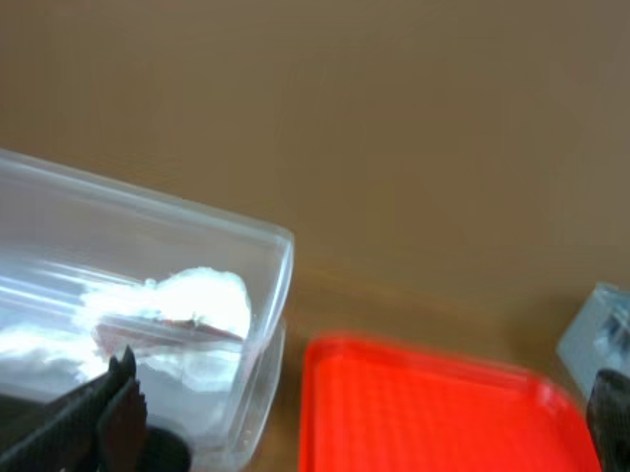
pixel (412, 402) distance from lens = 442 mm
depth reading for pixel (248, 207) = 625 mm
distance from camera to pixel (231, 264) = 465 mm
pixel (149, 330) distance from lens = 344 mm
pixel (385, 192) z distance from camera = 603 mm
